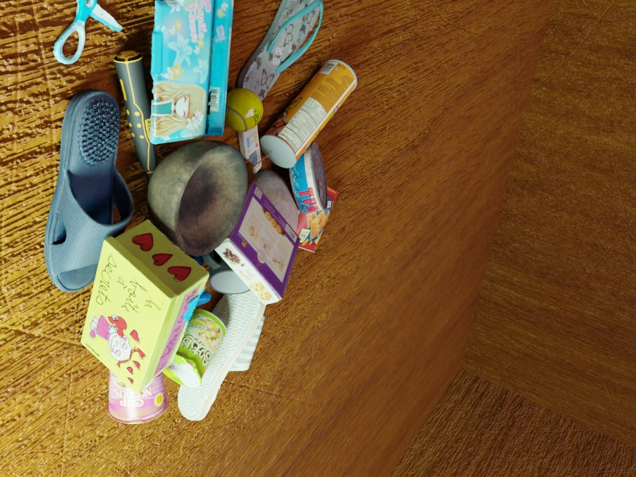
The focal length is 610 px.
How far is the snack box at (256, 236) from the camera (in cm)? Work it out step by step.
Edges: (253, 182), (269, 304)
Actual size parallel to the image plane ≈ 19.9 cm
Apparent size = √((269 − 253)² + (304 − 182)²) = 123 px
Distance = focal length × actual size / apparent size = 610 × 19.9 / 123 = 98.7 cm
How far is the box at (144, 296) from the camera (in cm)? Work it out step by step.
Edges: (167, 237), (107, 368)
Actual size parallel to the image plane ≈ 19.2 cm
Apparent size = √((167 − 107)² + (368 − 237)²) = 144 px
Distance = focal length × actual size / apparent size = 610 × 19.2 / 144 = 81.3 cm
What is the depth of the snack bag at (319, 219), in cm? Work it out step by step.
Edges: (328, 187), (302, 249)
Actual size parallel to the image plane ≈ 14.3 cm
Apparent size = √((328 − 302)² + (249 − 187)²) = 67 px
Distance = focal length × actual size / apparent size = 610 × 14.3 / 67 = 130.2 cm
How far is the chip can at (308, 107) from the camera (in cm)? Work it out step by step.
Edges: (350, 66), (269, 159)
Actual size parallel to the image plane ≈ 22.3 cm
Apparent size = √((350 − 269)² + (159 − 66)²) = 123 px
Distance = focal length × actual size / apparent size = 610 × 22.3 / 123 = 110.6 cm
